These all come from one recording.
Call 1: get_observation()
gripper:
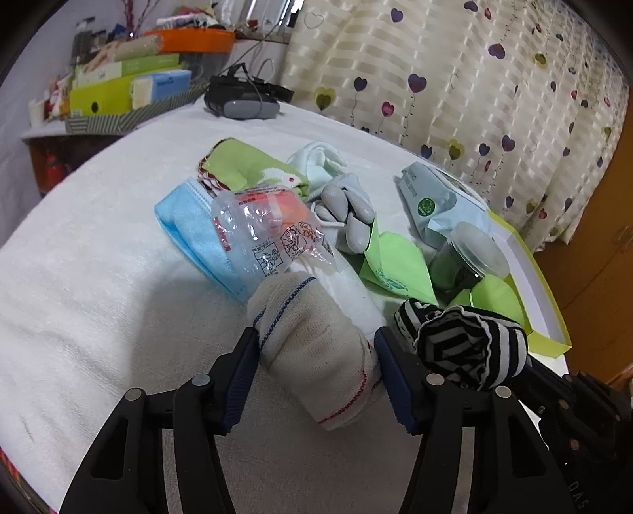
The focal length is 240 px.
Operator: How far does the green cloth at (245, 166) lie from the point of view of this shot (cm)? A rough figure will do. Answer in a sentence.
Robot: In camera coordinates, the green cloth at (245, 166) has a depth of 18 centimetres.
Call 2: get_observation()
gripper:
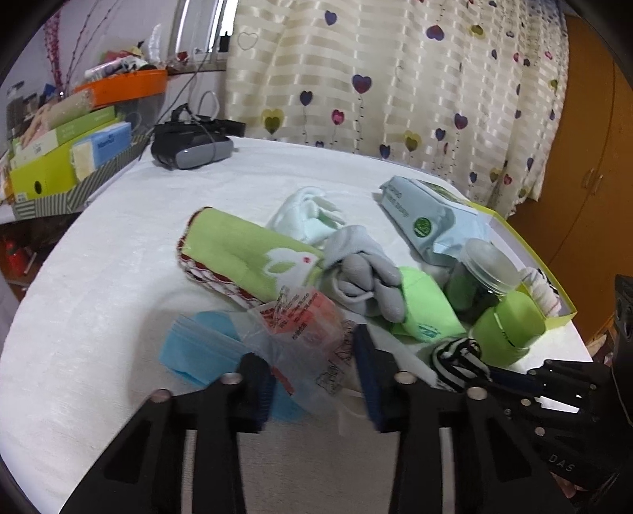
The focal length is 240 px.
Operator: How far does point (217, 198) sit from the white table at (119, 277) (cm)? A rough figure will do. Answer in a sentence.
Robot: The 3D distance between the white table at (119, 277) and point (217, 198) comes to 16 centimetres.
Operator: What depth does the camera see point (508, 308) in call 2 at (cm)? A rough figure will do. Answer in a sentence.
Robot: Point (508, 308) in call 2 appears at a camera distance of 14 centimetres.
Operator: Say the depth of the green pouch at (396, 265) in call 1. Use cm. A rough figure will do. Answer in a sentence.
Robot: The distance from the camera to the green pouch at (396, 265) in call 1 comes out to 21 centimetres.
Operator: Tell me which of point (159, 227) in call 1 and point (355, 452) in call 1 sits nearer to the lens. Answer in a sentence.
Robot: Of point (355, 452) in call 1 and point (159, 227) in call 1, the one nearer the lens is point (355, 452) in call 1.
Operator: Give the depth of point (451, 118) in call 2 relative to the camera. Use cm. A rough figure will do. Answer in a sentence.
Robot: The picture puts point (451, 118) in call 2 at a depth of 67 centimetres.
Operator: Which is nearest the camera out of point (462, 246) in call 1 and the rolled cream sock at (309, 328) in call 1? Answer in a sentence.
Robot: Between point (462, 246) in call 1 and the rolled cream sock at (309, 328) in call 1, the one more in the foreground is the rolled cream sock at (309, 328) in call 1.
